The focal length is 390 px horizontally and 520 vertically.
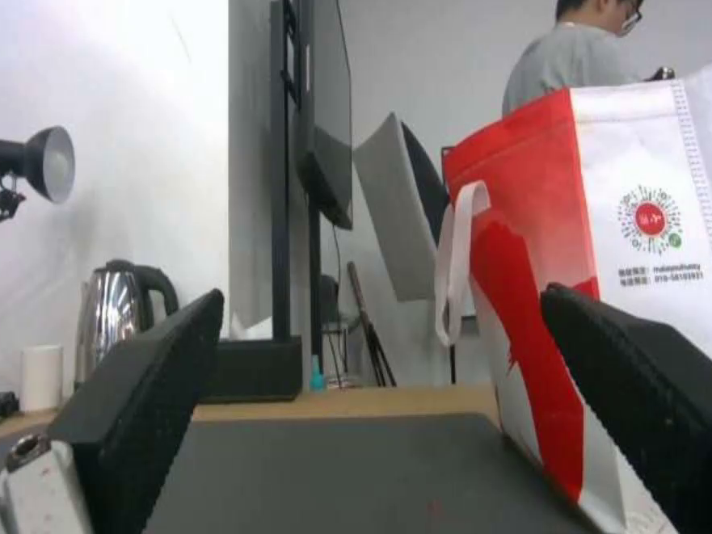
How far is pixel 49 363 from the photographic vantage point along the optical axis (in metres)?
0.806

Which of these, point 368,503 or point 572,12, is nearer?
point 368,503

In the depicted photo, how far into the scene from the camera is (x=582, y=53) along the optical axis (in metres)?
0.969

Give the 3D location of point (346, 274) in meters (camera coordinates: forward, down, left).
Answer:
(3.242, 0.047, 0.077)

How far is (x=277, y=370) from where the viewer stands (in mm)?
857

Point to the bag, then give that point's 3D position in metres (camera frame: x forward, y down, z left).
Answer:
(608, 234), at (0.349, -0.022, -0.224)

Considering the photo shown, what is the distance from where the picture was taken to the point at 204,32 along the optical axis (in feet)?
3.183

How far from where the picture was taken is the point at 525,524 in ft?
1.197

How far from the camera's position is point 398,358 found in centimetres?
331.3

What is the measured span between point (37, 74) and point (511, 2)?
3.174 metres

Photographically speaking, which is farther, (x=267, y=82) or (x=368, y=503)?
(x=267, y=82)

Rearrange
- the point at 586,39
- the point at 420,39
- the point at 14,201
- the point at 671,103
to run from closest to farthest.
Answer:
1. the point at 671,103
2. the point at 14,201
3. the point at 586,39
4. the point at 420,39

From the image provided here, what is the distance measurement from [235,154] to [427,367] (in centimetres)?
259.1

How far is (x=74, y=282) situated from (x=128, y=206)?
0.206 m

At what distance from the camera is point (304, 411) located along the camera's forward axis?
0.756 metres

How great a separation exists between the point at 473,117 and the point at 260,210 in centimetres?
240.1

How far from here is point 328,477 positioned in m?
0.459

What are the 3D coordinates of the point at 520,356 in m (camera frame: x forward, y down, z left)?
(0.386, 0.066, -0.162)
